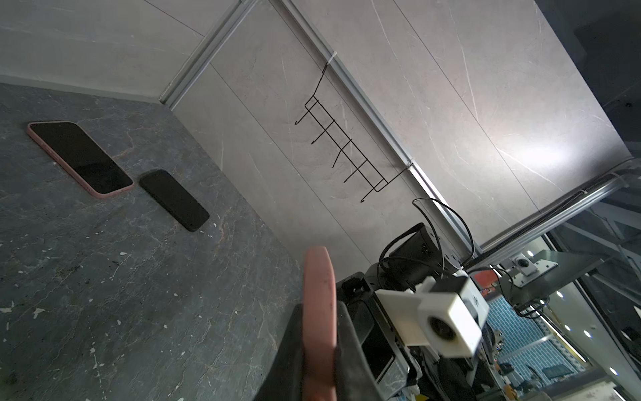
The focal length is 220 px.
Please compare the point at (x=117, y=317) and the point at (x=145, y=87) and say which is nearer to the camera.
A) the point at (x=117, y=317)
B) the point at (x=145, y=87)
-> A
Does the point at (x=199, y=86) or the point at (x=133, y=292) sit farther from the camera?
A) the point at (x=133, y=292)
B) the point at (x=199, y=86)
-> B
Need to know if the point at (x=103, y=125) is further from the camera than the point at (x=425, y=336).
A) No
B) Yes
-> B
